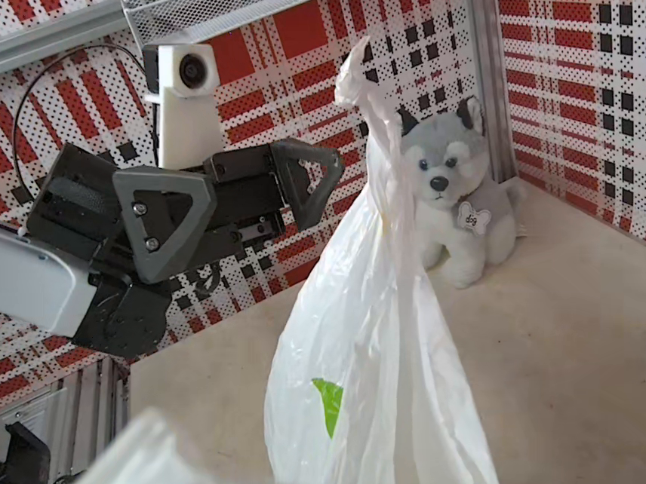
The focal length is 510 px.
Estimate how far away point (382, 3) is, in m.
0.754
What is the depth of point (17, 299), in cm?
36.9
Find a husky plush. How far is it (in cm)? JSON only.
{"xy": [466, 222], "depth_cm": 67.3}
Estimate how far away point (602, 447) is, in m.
0.487
